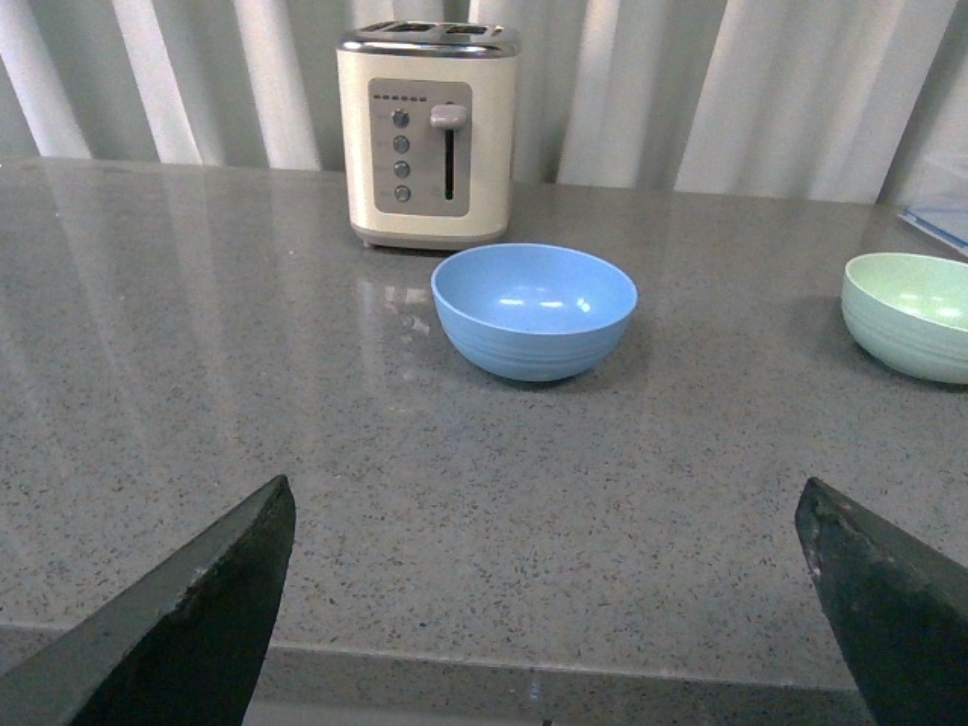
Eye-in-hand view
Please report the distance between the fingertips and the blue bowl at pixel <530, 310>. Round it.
36 cm
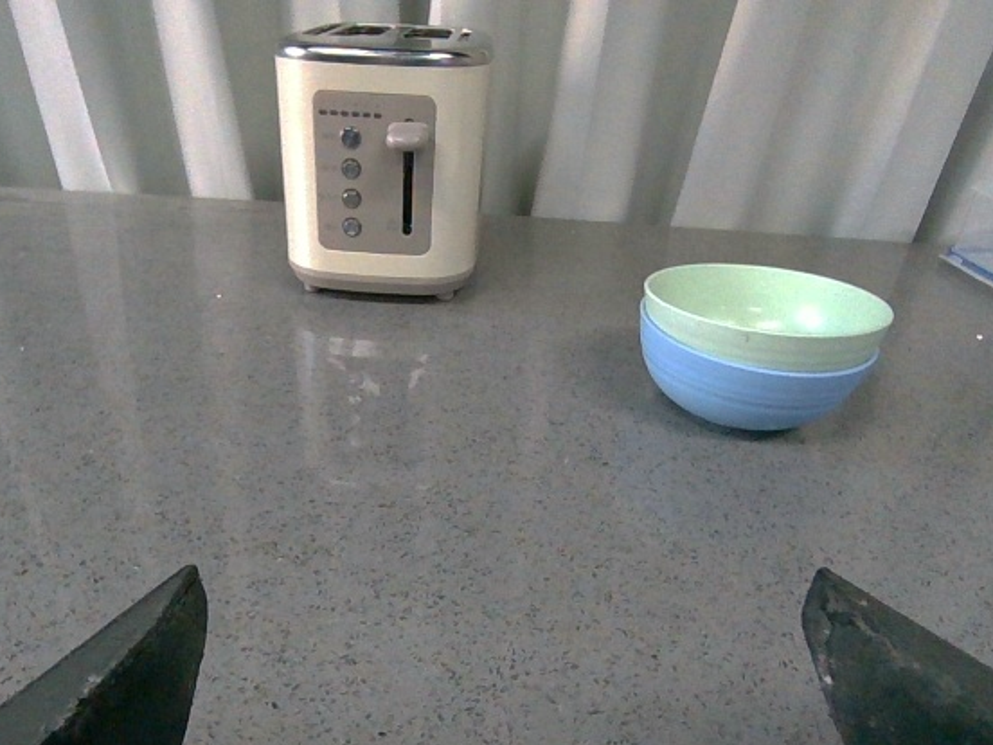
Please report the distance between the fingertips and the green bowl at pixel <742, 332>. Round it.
31 cm
